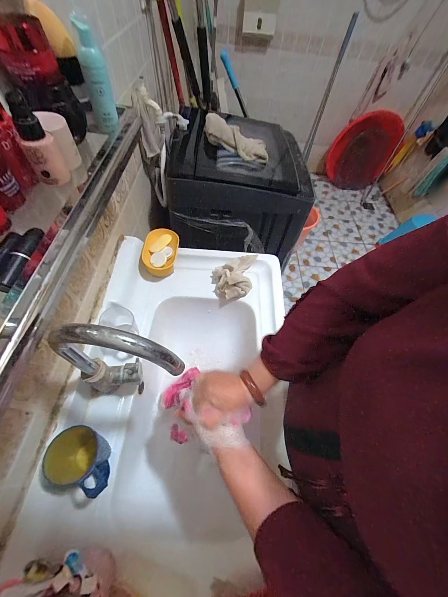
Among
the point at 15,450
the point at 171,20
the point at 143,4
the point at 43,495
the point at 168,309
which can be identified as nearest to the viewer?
the point at 15,450

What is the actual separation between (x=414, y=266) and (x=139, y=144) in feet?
2.850

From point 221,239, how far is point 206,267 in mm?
269

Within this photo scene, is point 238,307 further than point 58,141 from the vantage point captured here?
Yes

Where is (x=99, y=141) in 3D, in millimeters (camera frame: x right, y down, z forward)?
(-275, -347, 517)

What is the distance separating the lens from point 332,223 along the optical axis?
7.095ft

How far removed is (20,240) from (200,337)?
0.514 m

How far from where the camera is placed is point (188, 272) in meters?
0.718

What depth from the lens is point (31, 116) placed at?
0.254 meters

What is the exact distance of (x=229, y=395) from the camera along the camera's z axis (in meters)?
0.381

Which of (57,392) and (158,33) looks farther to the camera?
(158,33)

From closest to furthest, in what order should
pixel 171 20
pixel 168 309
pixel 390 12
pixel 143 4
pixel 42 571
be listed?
pixel 42 571
pixel 168 309
pixel 143 4
pixel 171 20
pixel 390 12

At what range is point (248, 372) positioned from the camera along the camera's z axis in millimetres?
414

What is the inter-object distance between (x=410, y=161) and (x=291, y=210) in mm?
2018

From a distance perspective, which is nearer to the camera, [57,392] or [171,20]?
[57,392]

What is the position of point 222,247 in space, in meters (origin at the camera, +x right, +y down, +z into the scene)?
(-0.005, -0.213, 0.971)

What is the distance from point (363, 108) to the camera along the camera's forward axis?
6.529 feet

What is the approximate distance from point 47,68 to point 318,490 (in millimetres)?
641

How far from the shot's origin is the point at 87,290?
529mm

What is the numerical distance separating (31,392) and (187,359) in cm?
37.1

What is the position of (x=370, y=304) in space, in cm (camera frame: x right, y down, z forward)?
(19.2, 0.8, 30.6)

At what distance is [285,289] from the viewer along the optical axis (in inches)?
67.82

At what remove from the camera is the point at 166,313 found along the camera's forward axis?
67.6cm
